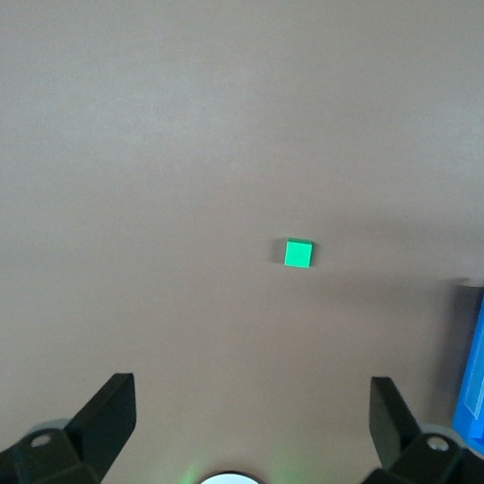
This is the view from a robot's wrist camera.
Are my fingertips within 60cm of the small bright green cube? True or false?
true
